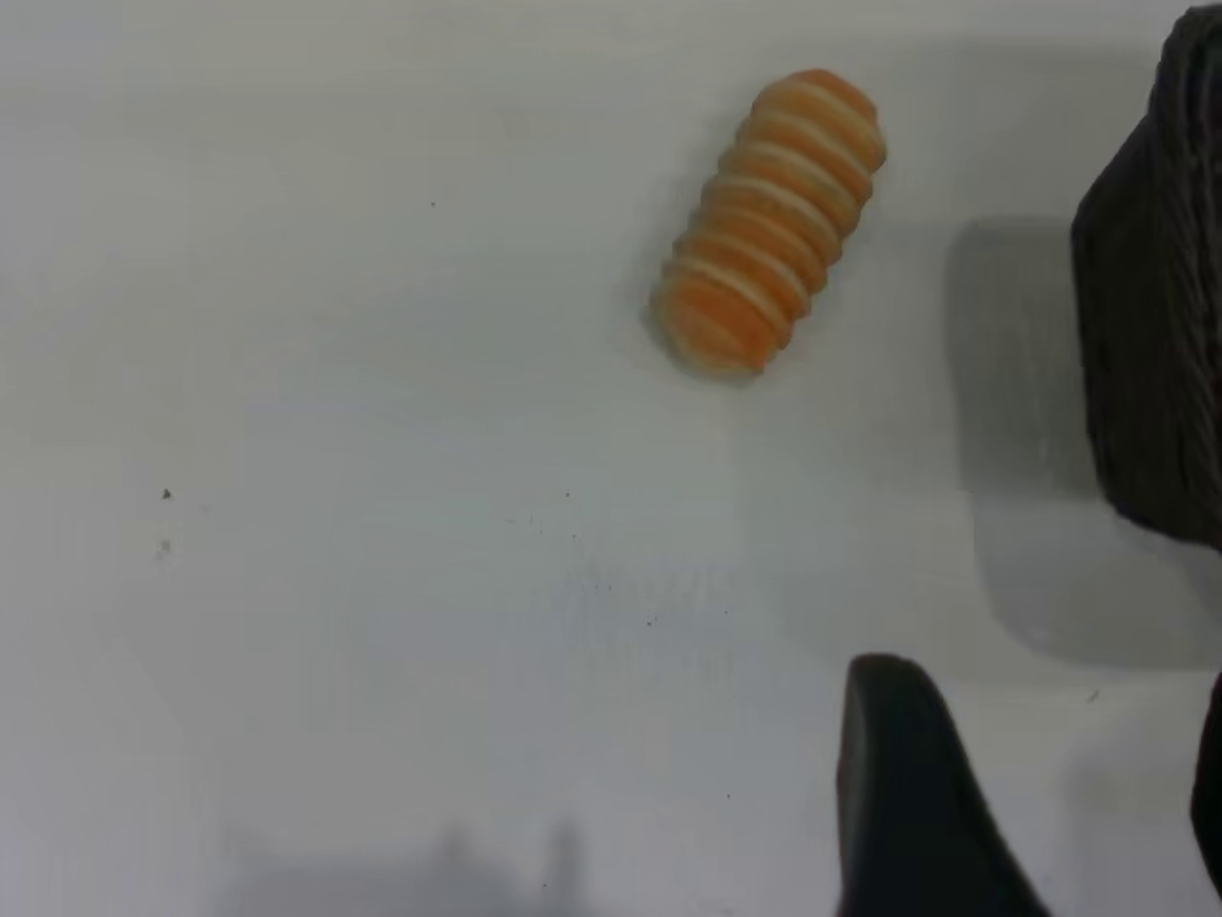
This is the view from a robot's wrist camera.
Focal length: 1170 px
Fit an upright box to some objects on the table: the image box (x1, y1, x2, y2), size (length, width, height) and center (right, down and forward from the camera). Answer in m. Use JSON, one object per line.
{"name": "orange bread roll", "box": [655, 71, 886, 373], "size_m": [0.138, 0.061, 0.043], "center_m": [0.067, -0.098, 0.501]}

